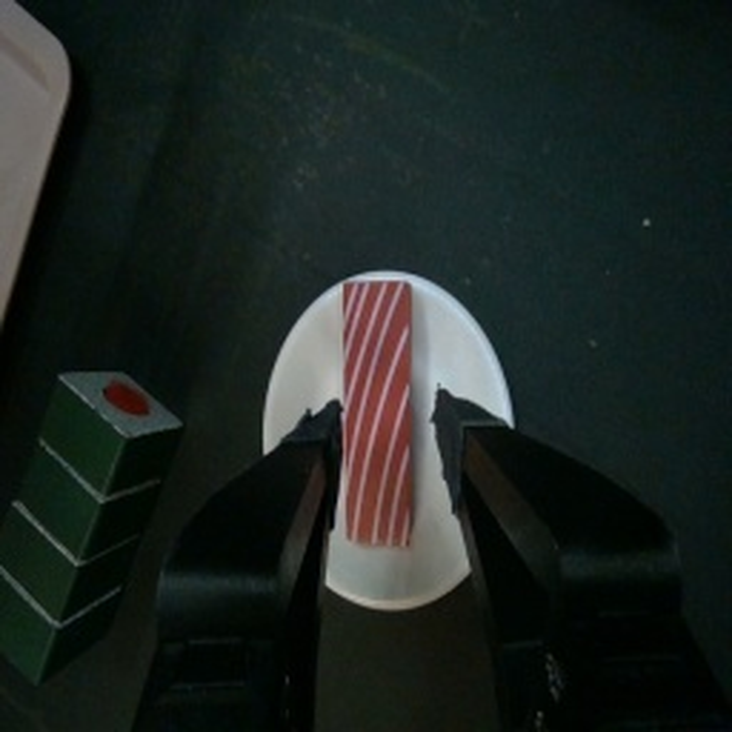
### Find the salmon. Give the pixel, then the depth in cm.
(x=381, y=404), 17 cm

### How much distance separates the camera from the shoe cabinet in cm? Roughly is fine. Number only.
no shoe cabinet in this image

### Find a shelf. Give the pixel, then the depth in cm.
not in this picture

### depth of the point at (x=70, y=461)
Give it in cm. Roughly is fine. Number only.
19

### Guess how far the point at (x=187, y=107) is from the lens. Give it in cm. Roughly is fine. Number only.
22

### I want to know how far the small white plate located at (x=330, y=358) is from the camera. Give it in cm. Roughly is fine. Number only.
19

